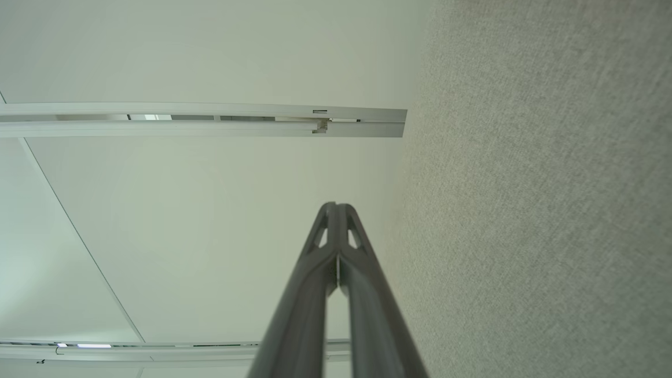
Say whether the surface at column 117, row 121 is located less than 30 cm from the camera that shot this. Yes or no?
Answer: no
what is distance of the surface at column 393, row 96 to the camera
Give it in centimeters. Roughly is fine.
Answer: Roughly 67 cm.
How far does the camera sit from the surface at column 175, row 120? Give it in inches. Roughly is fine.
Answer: About 25 in.
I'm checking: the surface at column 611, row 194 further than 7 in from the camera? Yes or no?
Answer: no
